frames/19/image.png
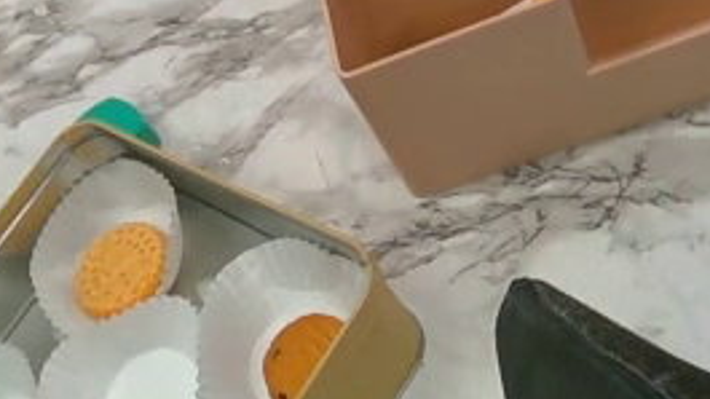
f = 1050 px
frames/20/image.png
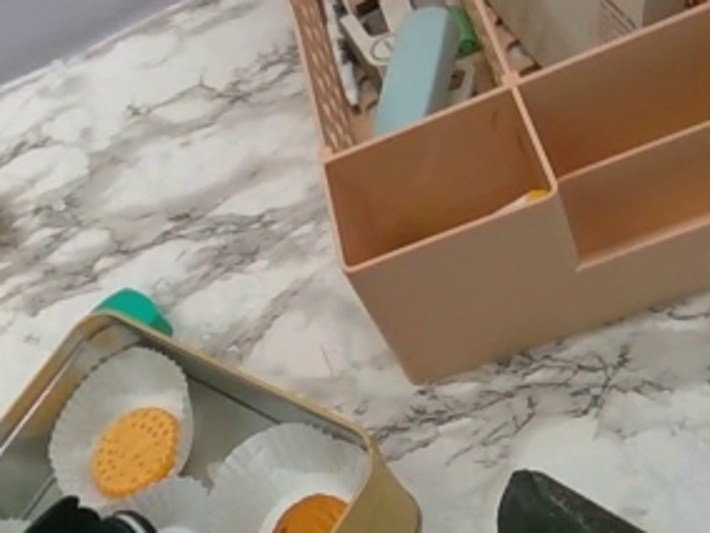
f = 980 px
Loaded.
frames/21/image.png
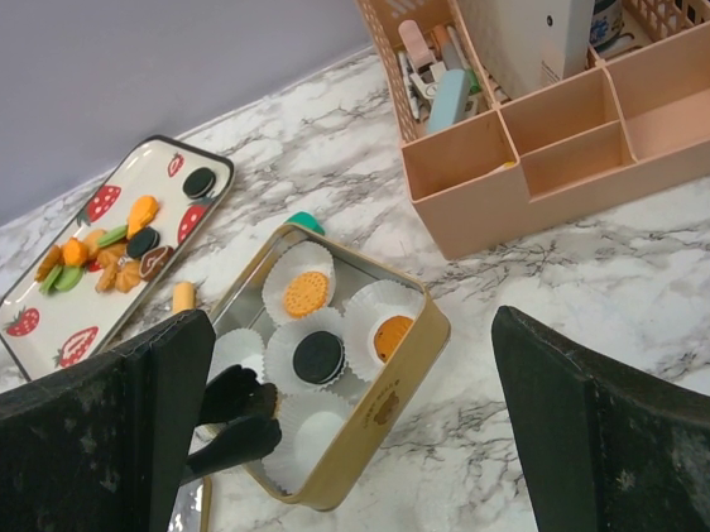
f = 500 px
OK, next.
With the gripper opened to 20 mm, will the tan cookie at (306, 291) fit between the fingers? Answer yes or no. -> no
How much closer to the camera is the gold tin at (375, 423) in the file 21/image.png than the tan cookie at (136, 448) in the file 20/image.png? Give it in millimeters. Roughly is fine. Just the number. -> 102
